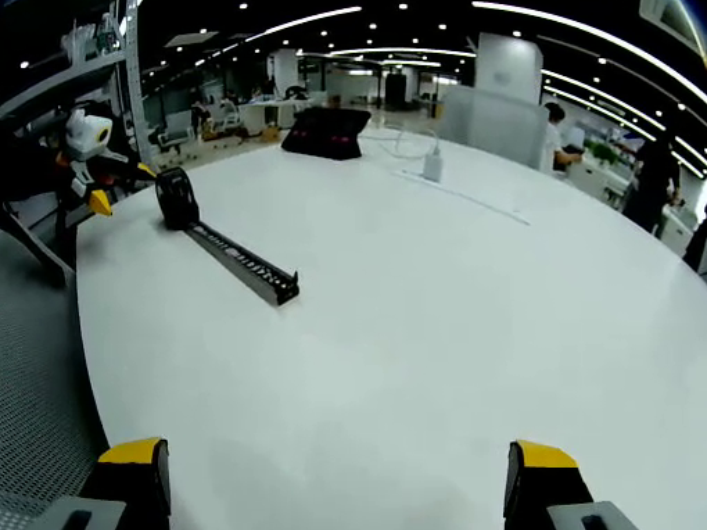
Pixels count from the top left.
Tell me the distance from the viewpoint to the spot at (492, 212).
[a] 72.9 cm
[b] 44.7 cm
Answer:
b
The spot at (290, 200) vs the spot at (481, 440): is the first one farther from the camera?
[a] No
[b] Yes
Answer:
b
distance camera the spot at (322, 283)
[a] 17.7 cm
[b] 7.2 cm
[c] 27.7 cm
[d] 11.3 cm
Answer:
c
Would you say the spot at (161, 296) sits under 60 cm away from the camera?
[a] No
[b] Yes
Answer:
b
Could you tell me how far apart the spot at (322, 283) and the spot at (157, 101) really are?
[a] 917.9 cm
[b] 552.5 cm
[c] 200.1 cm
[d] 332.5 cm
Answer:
b
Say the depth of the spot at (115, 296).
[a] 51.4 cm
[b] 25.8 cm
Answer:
b
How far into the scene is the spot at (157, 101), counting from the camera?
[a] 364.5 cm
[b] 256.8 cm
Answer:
a
